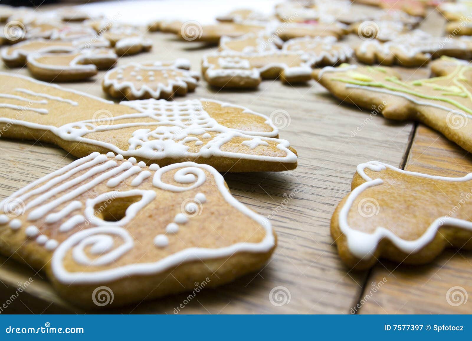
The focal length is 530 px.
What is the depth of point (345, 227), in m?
0.222
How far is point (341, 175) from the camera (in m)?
0.269
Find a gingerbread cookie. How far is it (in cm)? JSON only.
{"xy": [255, 68], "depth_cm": 36.2}
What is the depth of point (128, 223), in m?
0.219
